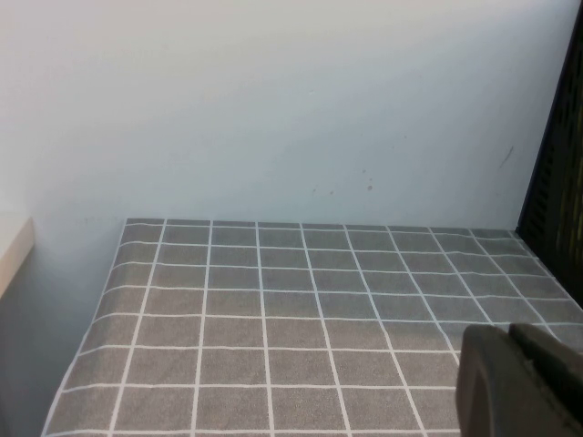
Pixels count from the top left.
Question: What's the 3D distance the surface at (46, 280) to the surface at (488, 385), in millimetres?
Answer: 569 millimeters

Question: Which is at a greater distance from the camera, the surface at (488, 385) or the surface at (156, 258)?
Answer: the surface at (156, 258)

Question: Depth ordering question: the surface at (421, 411) in front of the surface at (46, 280) relative to the camera? Answer yes or no.
Answer: yes

Question: The surface at (156, 258) and the surface at (578, 182): distance, in millimetres?
Answer: 390 millimeters

Question: how far away is the surface at (209, 118) from the camera in this shot
Answer in millimetres.
Answer: 519 millimeters

Question: At what distance from the camera does the surface at (202, 33) appear, in millimetres?
Answer: 479 millimeters

Question: So how far away from us is the surface at (578, 182) in this picture, in millimetres?
Answer: 507 millimeters

